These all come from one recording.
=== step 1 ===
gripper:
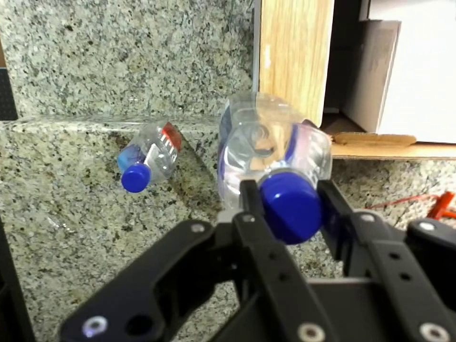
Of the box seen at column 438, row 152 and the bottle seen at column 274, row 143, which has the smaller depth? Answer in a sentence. The box seen at column 438, row 152 and the bottle seen at column 274, row 143 differ in depth, and the closer of them is the bottle.
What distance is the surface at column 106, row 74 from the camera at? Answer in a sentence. From the viewpoint of this photo, the surface at column 106, row 74 is 642 millimeters away.
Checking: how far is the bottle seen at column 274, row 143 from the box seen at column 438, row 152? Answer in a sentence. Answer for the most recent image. The 3D distance between the bottle seen at column 274, row 143 and the box seen at column 438, row 152 comes to 340 millimeters.
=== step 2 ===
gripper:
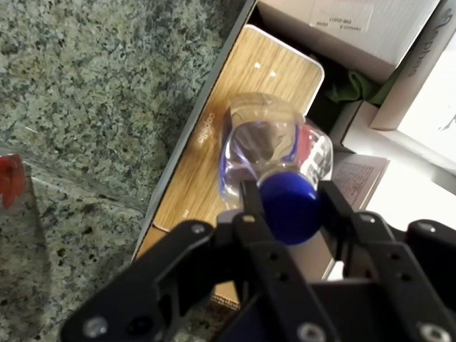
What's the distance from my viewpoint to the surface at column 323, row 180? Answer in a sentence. The range from the camera to the surface at column 323, row 180 is 169 millimeters.
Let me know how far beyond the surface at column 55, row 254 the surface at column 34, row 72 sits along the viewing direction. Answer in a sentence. The depth of the surface at column 34, row 72 exceeds that of the surface at column 55, row 254 by 81 millimeters.
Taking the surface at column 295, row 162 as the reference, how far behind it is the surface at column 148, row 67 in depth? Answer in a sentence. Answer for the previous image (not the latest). The distance from the camera to the surface at column 148, row 67 minus the distance to the surface at column 295, row 162 comes out to 458 millimeters.
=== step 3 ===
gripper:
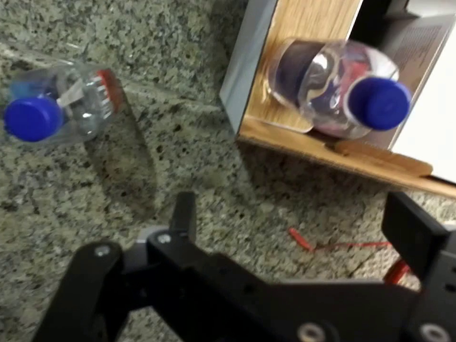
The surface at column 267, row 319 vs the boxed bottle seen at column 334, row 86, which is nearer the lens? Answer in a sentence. Between the boxed bottle seen at column 334, row 86 and the surface at column 267, row 319, the nearer to the camera turns out to be the surface at column 267, row 319.
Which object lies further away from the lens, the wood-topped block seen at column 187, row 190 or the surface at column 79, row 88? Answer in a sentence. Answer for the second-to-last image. Ranking the wood-topped block seen at column 187, row 190 and the surface at column 79, row 88 by depth, the farther comes out as the surface at column 79, row 88.
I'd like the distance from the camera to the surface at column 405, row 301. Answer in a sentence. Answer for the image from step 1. Looking through the camera, the surface at column 405, row 301 is about 79 millimeters away.
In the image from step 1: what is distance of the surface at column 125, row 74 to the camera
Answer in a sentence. From the lens, the surface at column 125, row 74 is about 642 millimeters away.
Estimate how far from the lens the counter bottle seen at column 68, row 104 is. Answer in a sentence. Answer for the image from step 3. The counter bottle seen at column 68, row 104 has a depth from the camera of 265 millimeters.
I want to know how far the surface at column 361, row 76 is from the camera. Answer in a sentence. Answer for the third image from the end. The surface at column 361, row 76 appears at a camera distance of 508 millimeters.
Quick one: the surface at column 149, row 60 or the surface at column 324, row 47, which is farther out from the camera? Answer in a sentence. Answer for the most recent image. Checking the surface at column 324, row 47 against the surface at column 149, row 60, the farther from the camera turns out to be the surface at column 149, row 60.
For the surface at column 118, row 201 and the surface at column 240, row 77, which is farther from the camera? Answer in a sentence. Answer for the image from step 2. Comparing how far the surface at column 118, row 201 and the surface at column 240, row 77 are from the camera, the farther is the surface at column 118, row 201.
